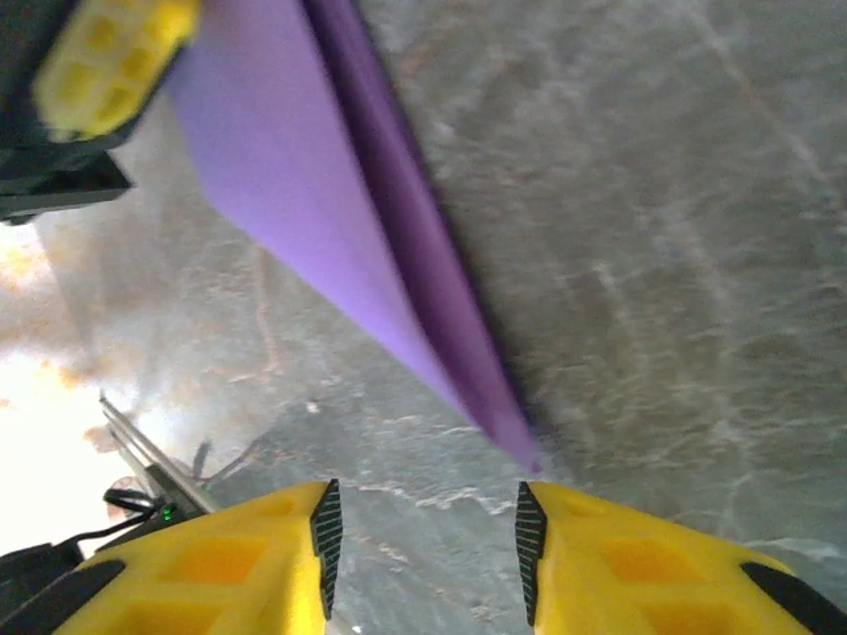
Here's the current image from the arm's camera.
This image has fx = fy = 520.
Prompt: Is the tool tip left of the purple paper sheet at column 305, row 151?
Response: No

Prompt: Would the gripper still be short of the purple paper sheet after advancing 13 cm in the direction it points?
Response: No

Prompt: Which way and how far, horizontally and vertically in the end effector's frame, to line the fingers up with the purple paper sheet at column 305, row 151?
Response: 2.9 cm left / 5.4 cm up

